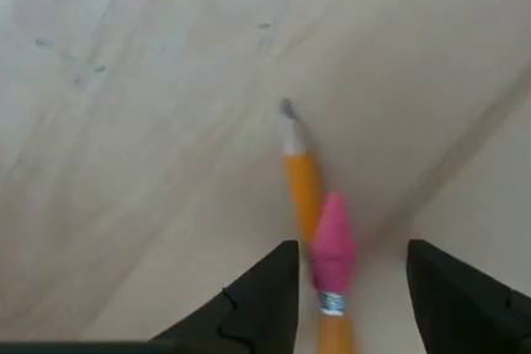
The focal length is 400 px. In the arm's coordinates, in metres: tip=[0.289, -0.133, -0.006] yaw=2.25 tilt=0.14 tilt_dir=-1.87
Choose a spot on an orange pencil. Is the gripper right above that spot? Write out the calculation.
Orange pencil: pixel (335, 334)
Spot straight below the gripper: (355, 260)
Error right in the picture ≈ -0.005 m
Error up in the picture ≈ -0.023 m
Picture right, in the arm's axes = (cos(yaw), sin(yaw)) = (cos(2.25), sin(2.25)) = (-0.628, 0.778)
Picture up, in the arm's axes = (-sin(yaw), cos(yaw)) = (-0.778, -0.628)
Move = error right · picture right + error up · picture up = -0.005 · (-0.628, 0.778) + (-0.023) · (-0.778, -0.628) = (0.021, 0.011) m
New position = tip + move = (0.289, -0.133) + (0.021, 0.011) = (0.310, -0.122) m
Distance to move = √(0.021² + 0.011²) = 0.024 m
Lined up (within 0.02 m)? 0.024 ≥ 0.02, so no
